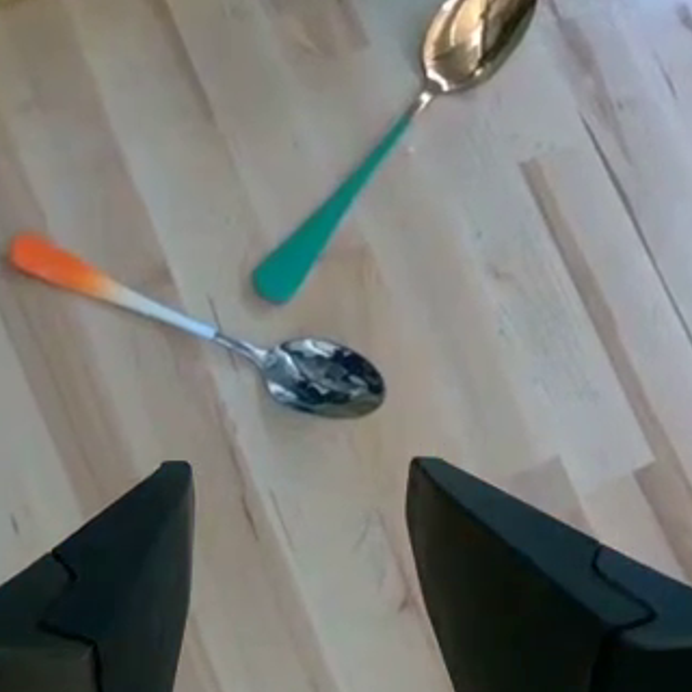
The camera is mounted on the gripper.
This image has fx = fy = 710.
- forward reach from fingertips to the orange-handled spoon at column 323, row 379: 18cm.
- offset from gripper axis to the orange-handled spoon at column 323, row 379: 2cm to the right, 5cm down.
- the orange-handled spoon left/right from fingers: 2cm to the right.
